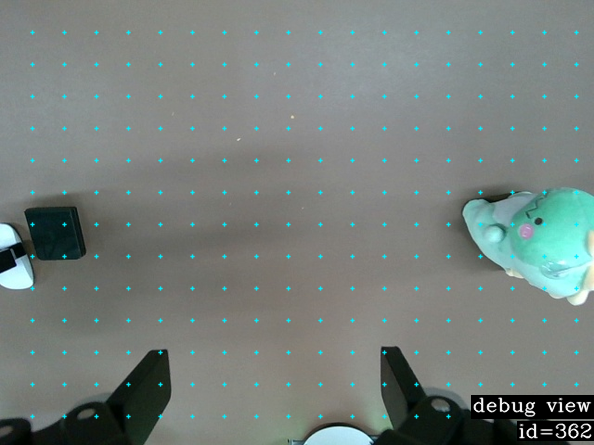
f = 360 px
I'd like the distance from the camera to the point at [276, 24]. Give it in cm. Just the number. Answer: 46.7
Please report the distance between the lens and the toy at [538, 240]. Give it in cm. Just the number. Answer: 38.9
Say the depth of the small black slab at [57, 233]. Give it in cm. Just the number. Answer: 54.6
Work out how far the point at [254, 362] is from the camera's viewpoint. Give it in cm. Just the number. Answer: 63.5
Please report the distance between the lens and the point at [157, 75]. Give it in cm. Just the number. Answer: 49.0
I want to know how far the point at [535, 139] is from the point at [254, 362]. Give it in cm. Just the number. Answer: 56.8
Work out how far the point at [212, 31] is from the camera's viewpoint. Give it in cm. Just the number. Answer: 47.1
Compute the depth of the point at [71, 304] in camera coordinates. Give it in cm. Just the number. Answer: 60.7
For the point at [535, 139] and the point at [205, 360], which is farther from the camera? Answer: point at [205, 360]
